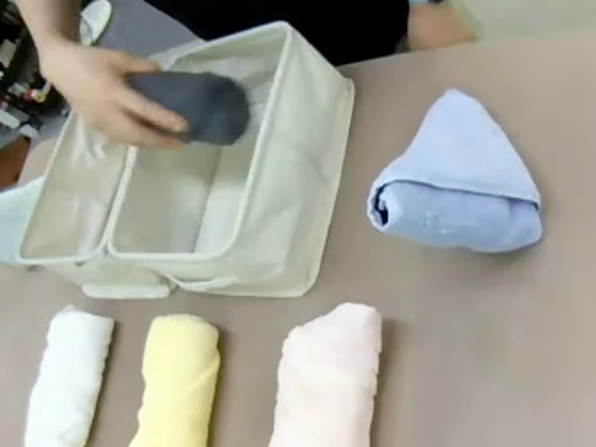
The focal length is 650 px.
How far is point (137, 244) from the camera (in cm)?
77.1
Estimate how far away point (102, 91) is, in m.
0.65
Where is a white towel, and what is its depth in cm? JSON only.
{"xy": [64, 396], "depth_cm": 81.7}
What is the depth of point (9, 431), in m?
0.98
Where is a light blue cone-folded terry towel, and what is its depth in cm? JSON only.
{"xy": [459, 191], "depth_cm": 51.3}
